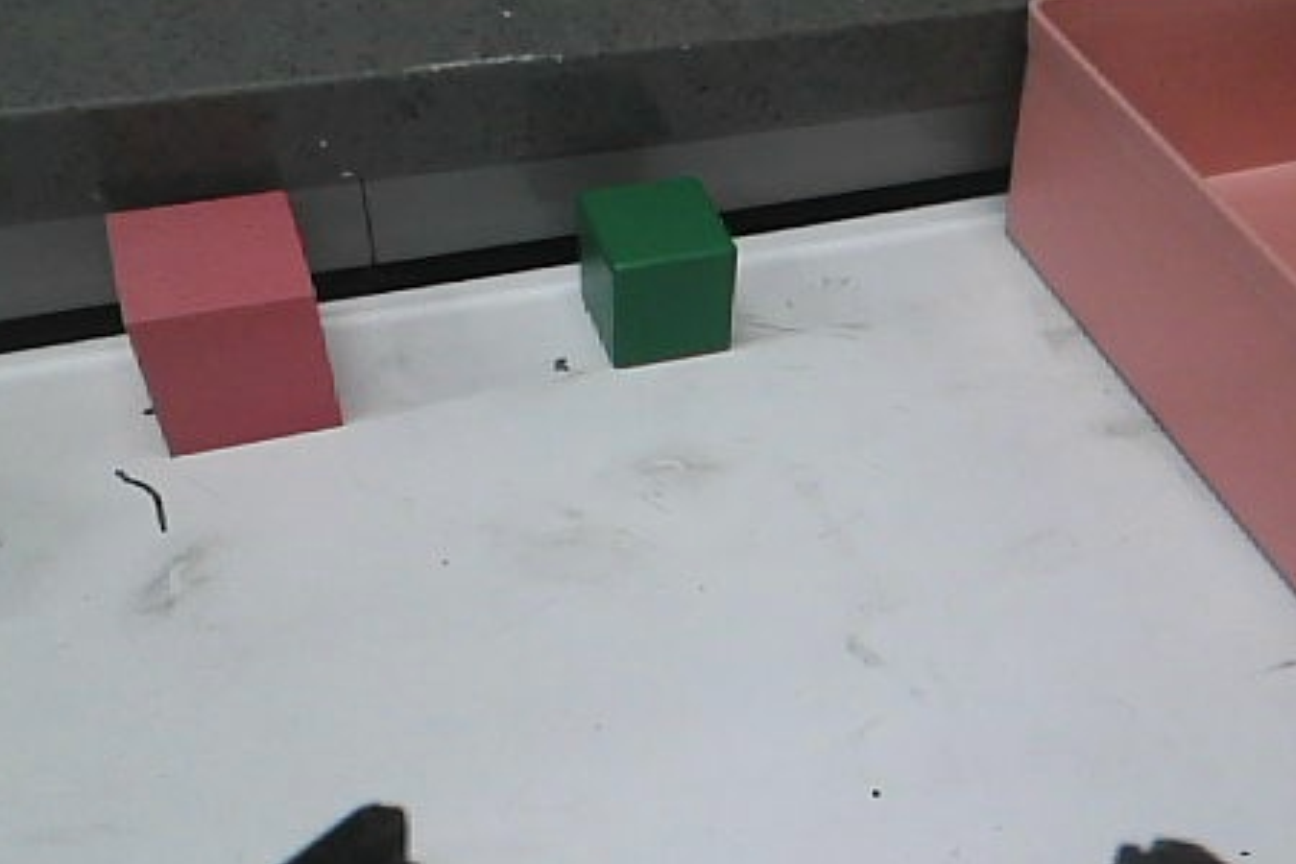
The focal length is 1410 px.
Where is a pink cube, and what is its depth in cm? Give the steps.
Location: (214, 289)
Endpoints: (195, 201), (250, 440)
Size in pixels = sqrt((250 - 195)^2 + (440 - 201)^2) = 245 px
Physical size: about 8.3 cm
Depth = focal length * physical size / size in pixels = 1410 * 8.3 / 245 = 47.8 cm
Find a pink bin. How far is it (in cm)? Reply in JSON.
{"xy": [1239, 136], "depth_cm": 64.7}
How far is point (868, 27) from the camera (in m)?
0.544
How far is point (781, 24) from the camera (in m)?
0.536
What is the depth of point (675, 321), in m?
0.537
